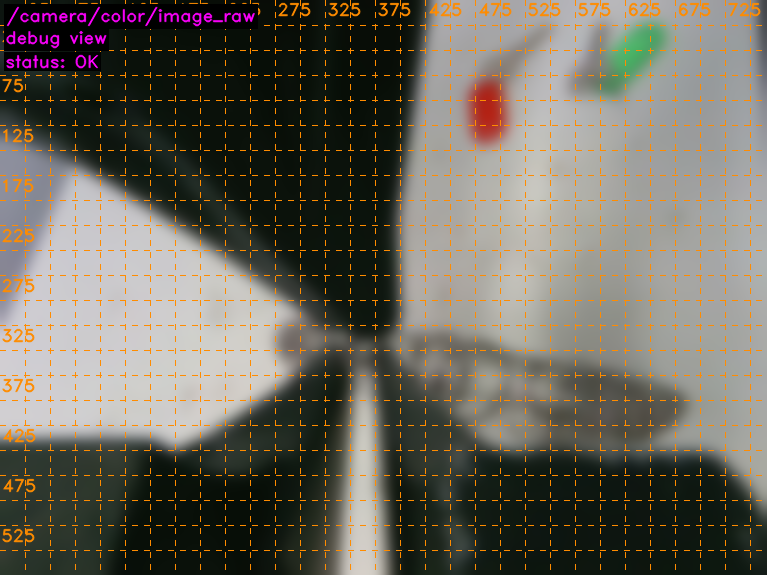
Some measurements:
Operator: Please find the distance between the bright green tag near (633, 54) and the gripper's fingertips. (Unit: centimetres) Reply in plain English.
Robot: 25.8 cm in a straight line.
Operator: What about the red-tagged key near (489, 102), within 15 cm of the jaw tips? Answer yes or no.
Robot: No.
